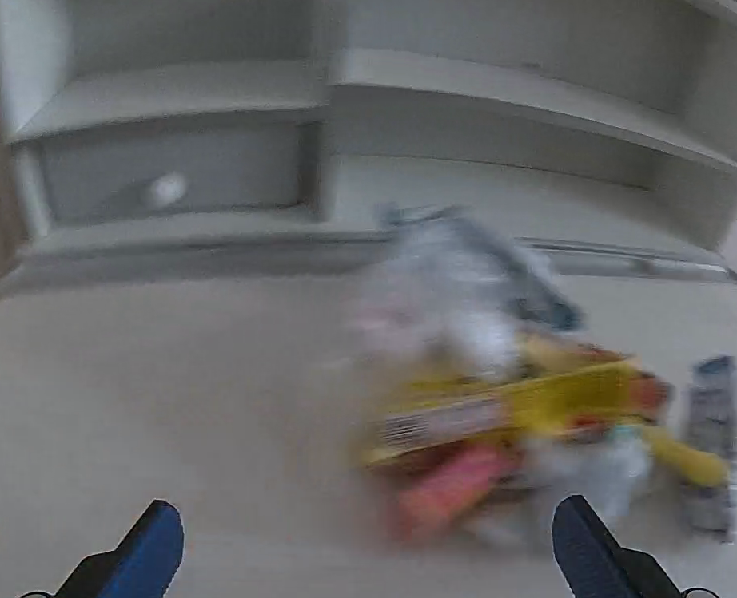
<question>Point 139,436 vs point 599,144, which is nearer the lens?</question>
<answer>Point 139,436.</answer>
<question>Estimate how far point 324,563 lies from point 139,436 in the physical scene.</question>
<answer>12.1 cm.</answer>
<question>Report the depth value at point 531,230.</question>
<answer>45.5 cm.</answer>
